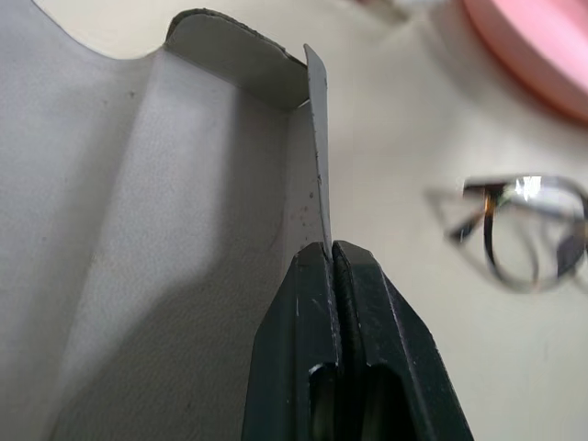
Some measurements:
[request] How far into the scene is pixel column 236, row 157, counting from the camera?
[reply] 0.130 meters.
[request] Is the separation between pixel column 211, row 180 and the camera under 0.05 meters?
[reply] Nope.
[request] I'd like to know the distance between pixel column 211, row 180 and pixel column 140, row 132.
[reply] 0.028 meters.
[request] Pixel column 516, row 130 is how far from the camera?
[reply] 0.225 meters.
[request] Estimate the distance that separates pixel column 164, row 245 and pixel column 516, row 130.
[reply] 0.224 meters.
